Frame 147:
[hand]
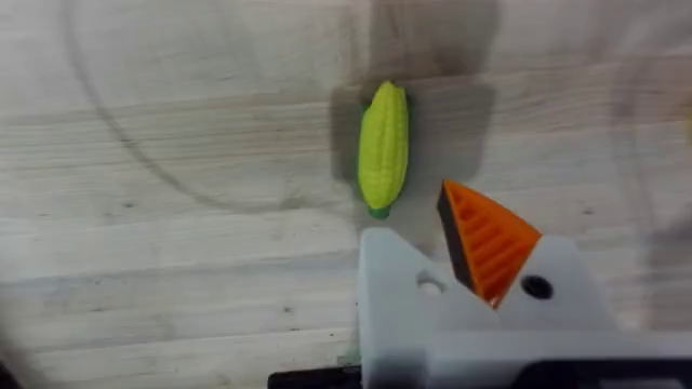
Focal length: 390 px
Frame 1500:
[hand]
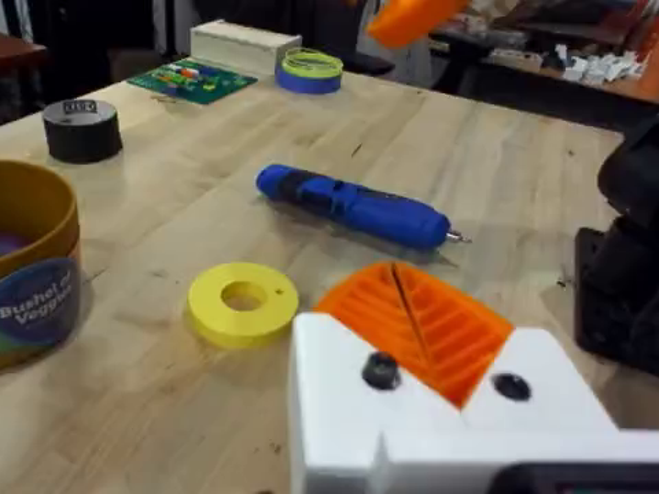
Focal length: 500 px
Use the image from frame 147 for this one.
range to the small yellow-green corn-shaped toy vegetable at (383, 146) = 252 mm
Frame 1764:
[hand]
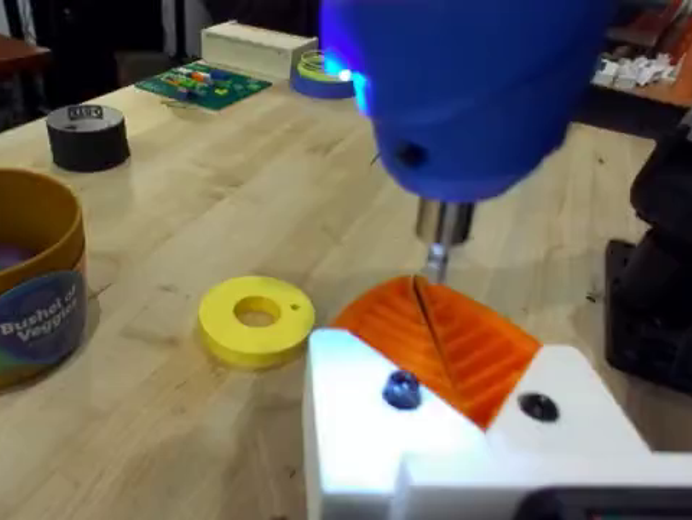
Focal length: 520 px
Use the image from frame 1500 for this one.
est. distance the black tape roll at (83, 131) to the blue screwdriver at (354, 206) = 321 mm
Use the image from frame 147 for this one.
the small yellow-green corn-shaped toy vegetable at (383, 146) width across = 33 mm
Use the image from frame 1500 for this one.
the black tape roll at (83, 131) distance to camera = 570 mm
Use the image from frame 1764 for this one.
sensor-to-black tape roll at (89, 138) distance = 570 mm
